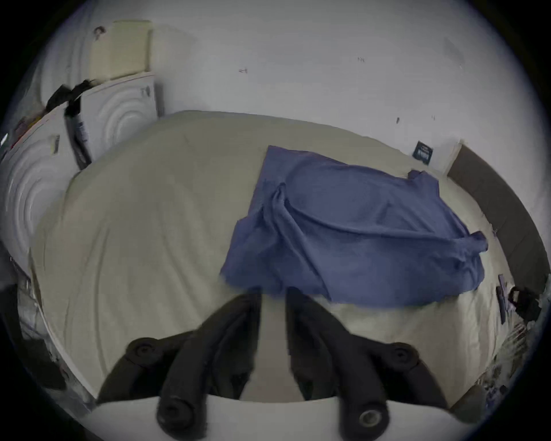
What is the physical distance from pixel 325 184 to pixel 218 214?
0.646ft

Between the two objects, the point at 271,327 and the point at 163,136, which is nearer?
the point at 271,327

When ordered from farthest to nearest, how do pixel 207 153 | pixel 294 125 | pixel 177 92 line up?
pixel 177 92 > pixel 294 125 > pixel 207 153

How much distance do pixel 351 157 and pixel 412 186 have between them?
20.5 cm

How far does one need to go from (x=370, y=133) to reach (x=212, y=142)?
922 millimetres

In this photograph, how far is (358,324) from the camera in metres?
0.137

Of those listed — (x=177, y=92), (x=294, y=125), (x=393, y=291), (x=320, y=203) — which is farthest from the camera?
(x=177, y=92)

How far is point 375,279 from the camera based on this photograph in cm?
17.2

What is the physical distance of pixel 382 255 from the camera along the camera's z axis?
0.195 m

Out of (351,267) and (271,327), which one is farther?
(351,267)

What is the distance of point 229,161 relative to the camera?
0.318m

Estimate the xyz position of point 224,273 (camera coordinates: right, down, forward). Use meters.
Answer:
(-0.055, 0.057, 0.165)

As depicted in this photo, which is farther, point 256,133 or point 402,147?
point 402,147

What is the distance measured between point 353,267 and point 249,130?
0.500m

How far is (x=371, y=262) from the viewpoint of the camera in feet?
0.610

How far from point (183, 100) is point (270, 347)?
1.316 m

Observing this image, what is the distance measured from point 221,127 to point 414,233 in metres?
0.609

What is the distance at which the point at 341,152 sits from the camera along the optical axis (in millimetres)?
452

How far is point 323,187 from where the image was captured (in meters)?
0.283

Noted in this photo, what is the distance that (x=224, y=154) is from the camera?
34.1 cm

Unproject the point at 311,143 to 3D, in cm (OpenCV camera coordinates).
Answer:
(11.2, -24.3, 46.2)

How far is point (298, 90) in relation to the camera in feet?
2.338

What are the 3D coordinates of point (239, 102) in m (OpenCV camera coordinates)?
(-0.221, -0.718, 0.801)
